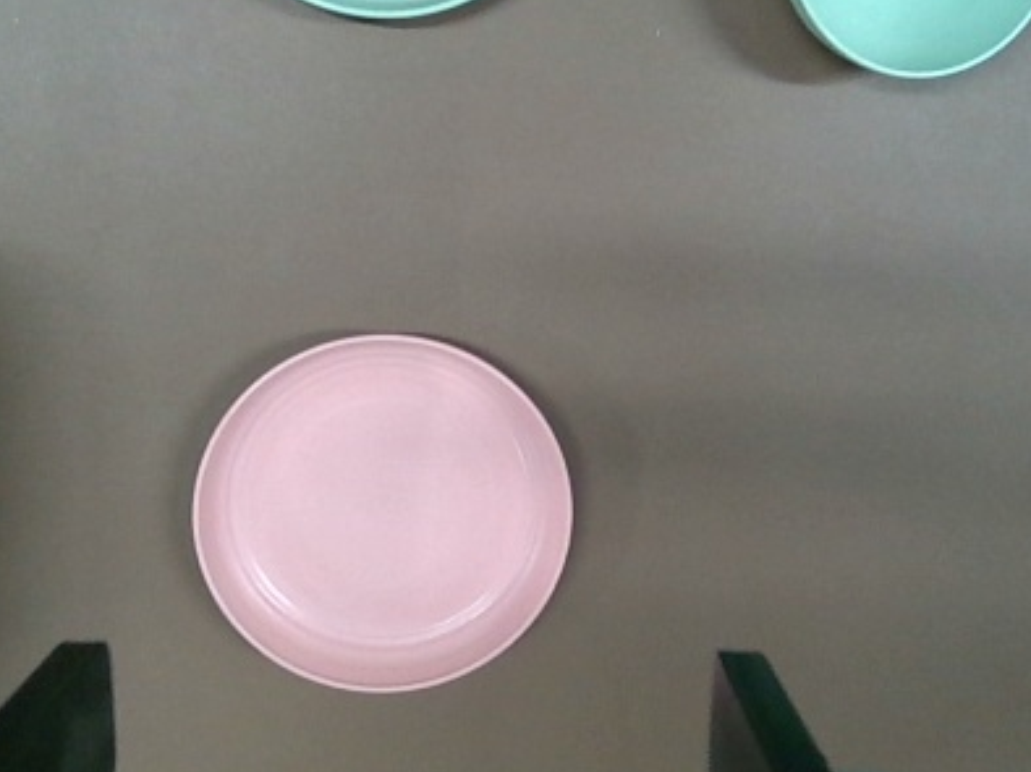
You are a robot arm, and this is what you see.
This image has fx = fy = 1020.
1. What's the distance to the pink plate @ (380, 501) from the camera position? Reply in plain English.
The pink plate @ (380, 501) lies at roughly 55.5 cm from the camera.
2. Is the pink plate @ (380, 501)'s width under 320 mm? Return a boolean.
true
